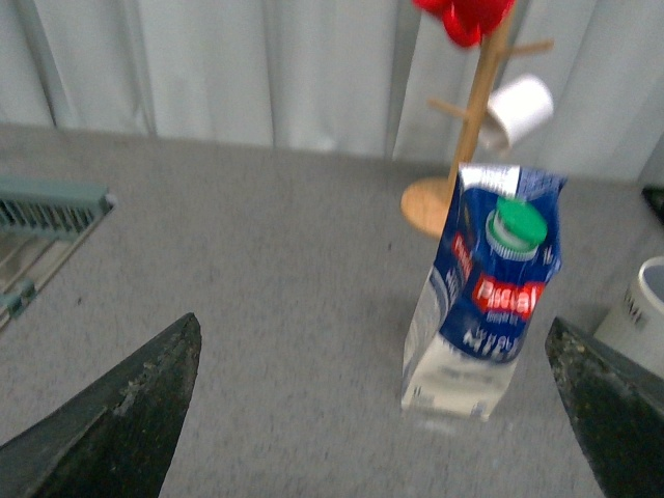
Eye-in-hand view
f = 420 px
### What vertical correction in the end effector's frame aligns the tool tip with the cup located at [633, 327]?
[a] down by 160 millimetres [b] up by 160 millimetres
[a]

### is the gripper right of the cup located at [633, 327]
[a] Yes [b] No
[b]

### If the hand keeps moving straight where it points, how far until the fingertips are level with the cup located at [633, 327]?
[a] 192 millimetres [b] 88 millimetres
[a]

